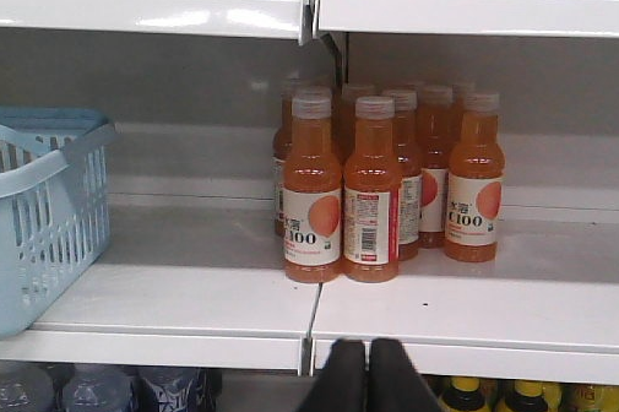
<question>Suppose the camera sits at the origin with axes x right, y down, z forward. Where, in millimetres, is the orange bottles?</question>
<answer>10, -43, 627</answer>
